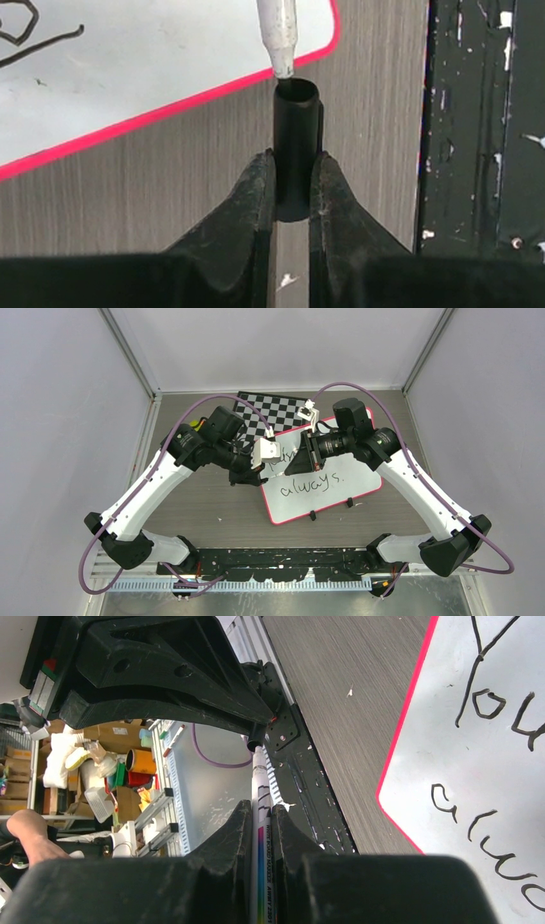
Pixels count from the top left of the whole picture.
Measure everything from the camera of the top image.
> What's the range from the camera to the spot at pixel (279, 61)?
~4.9 in
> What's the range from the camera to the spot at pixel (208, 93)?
~12.0 in
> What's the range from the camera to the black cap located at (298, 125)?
~5.1 in
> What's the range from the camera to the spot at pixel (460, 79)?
~16.3 in
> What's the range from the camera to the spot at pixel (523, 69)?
~16.2 in
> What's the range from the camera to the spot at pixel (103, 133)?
~10.3 in
